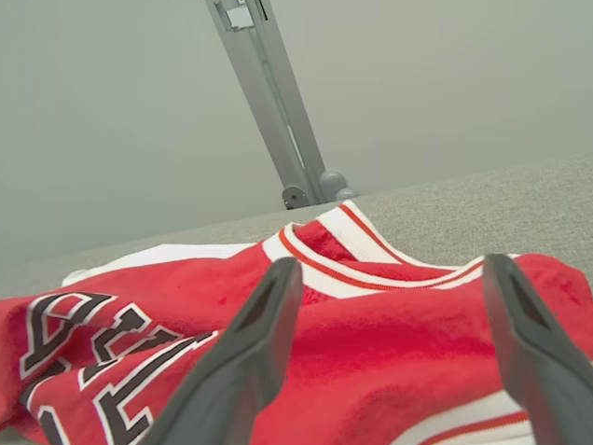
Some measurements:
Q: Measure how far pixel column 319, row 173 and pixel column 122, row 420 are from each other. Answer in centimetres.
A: Looks like 56.2 centimetres.
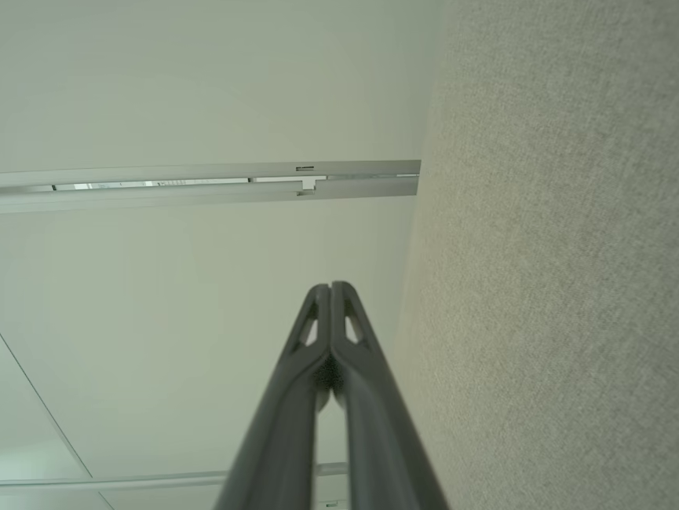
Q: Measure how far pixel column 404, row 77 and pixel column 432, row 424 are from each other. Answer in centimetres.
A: Looks like 57.3 centimetres.
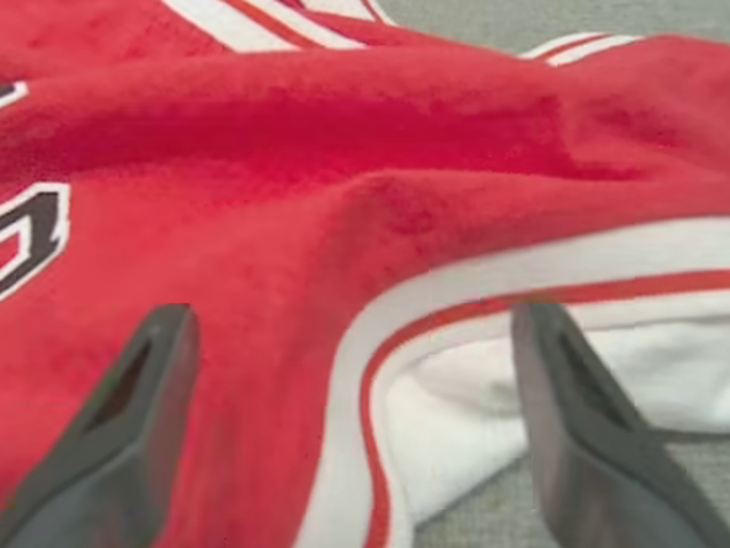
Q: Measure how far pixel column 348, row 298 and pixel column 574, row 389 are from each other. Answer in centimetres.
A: Looks like 5.3 centimetres.
